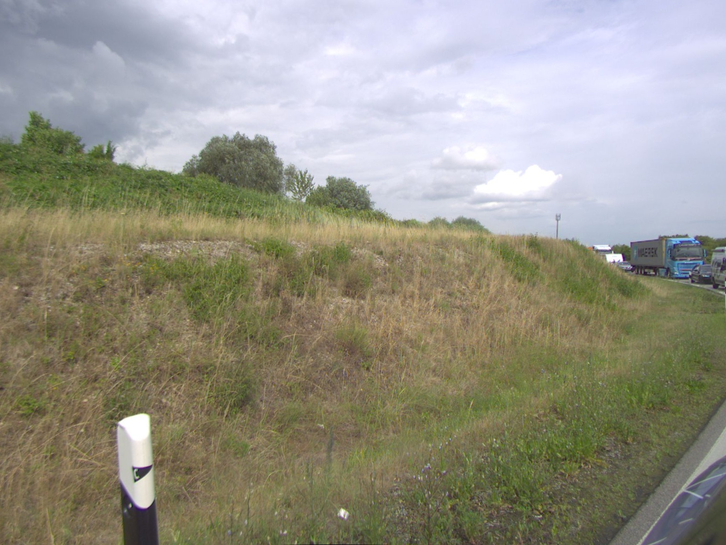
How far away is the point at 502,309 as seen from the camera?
36.6 feet

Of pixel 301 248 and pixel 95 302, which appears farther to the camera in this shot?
pixel 301 248

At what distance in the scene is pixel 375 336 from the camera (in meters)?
7.32

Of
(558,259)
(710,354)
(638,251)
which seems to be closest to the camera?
(710,354)

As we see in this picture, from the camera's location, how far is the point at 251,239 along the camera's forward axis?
26.9 feet

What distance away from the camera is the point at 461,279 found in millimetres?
11563

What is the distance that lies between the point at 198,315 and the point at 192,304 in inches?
10.8

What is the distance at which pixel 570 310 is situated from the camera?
1289 centimetres

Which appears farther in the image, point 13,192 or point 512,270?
point 512,270

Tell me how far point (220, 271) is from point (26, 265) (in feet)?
8.03

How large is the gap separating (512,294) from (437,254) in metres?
2.20

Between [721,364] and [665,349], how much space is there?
0.84 meters

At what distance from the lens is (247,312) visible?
249 inches

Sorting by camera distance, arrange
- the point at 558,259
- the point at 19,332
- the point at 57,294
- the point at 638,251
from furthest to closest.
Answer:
the point at 638,251 → the point at 558,259 → the point at 57,294 → the point at 19,332

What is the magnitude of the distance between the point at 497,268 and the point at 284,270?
8115mm

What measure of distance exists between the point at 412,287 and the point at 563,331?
433 cm

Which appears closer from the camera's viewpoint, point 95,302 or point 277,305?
point 95,302

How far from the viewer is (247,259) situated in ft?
24.5

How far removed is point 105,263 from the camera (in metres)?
6.12

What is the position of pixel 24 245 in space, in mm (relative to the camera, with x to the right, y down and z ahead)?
(-4642, -351, 5918)

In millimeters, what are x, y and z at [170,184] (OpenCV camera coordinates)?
(-9254, -4067, 21135)

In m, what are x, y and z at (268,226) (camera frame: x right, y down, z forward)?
(-2.16, -0.99, 10.12)

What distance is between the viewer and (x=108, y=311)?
536cm
